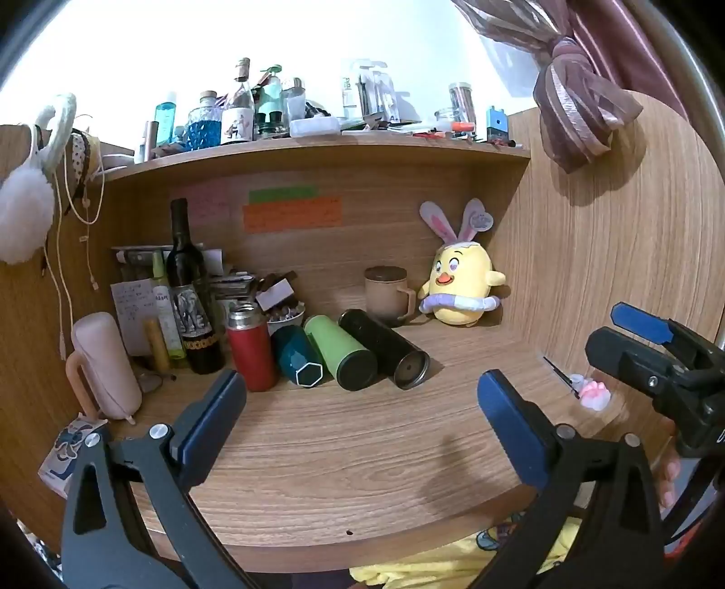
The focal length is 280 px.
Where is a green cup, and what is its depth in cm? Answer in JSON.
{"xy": [351, 363], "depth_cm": 37.6}
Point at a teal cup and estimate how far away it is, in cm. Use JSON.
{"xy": [298, 359], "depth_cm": 38.7}
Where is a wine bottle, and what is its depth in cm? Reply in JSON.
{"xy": [185, 267], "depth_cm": 37.2}
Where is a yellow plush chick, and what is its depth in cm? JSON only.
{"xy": [456, 291], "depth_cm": 52.8}
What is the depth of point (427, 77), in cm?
53.2
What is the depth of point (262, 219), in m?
0.552
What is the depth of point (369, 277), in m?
0.570
